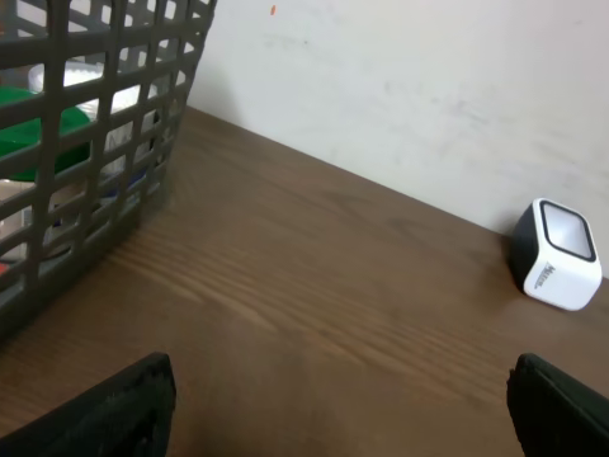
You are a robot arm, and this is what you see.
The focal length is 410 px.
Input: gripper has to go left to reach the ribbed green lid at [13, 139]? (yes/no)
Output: yes
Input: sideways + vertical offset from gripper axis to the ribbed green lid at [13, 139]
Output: It's 16.5 cm to the left and 2.3 cm up in the gripper's frame.
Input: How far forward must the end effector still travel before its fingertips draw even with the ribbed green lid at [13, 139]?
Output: Estimated 13.4 cm.
